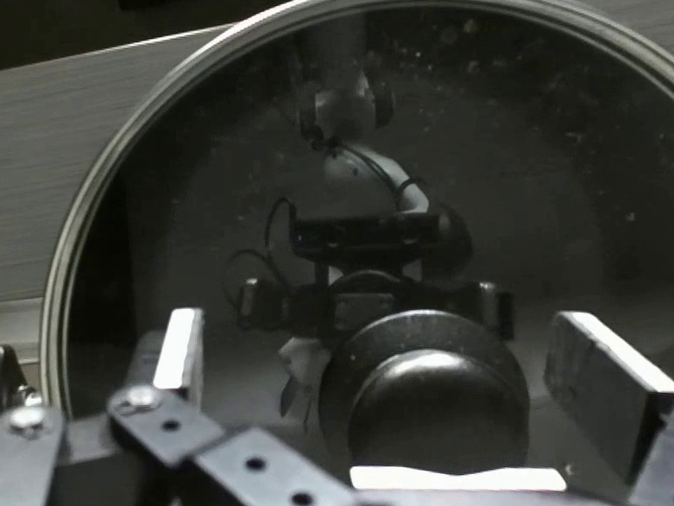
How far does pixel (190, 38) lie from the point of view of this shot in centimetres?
29.5
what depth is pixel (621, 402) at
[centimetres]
13.9
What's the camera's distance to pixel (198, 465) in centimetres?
8.9
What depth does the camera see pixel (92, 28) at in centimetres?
107.1
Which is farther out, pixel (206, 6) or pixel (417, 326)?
pixel (206, 6)
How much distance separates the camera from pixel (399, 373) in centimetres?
17.2
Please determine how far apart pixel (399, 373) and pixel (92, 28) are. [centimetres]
109.0
